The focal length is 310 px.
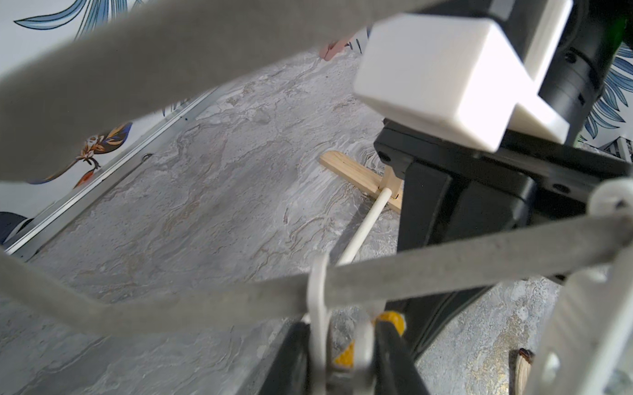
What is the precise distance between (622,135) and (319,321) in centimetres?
81.1

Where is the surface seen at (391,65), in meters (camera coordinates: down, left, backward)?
(-0.031, -0.019, -0.072)

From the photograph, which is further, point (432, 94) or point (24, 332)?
point (24, 332)

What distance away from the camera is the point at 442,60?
0.213ft

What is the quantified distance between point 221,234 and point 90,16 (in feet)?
0.890

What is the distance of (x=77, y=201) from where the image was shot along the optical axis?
0.409 m

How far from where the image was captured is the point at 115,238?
38.3 cm

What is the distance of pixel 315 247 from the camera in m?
0.392

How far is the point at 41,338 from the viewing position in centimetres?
32.6

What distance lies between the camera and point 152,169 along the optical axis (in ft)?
1.436

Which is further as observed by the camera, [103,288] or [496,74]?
[103,288]

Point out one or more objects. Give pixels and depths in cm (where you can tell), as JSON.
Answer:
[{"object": "grey hanger", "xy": [459, 273]}, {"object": "white clip", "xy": [320, 334], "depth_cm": 8.4}]

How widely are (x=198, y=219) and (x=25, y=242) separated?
0.178 m

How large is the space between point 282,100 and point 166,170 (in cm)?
21.4

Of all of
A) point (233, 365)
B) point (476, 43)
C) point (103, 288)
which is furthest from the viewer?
point (103, 288)

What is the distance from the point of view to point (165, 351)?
326 millimetres

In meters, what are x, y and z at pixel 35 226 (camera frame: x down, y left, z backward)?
(0.029, 0.319, -0.389)

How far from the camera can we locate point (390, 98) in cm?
7.2
